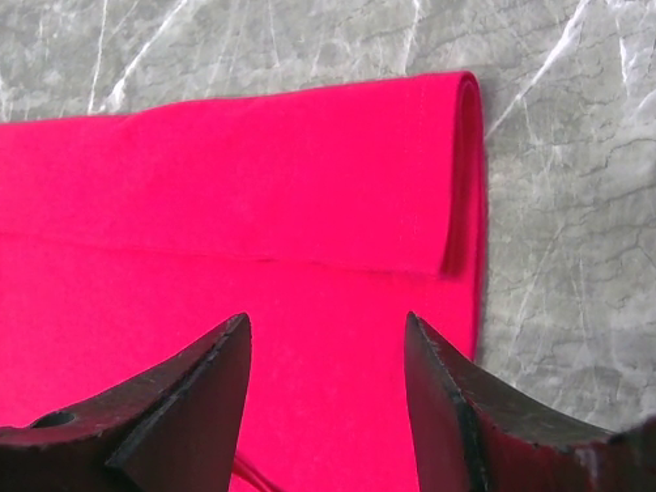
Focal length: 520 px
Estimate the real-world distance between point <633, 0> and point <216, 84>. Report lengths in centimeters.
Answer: 20.3 cm.
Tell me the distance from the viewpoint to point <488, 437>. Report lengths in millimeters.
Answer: 66 mm.
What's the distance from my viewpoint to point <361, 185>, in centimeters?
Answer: 22.8 cm.
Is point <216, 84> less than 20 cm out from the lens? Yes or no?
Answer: No.
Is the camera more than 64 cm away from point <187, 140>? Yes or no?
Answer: No.
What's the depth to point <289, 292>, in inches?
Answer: 10.2 in.
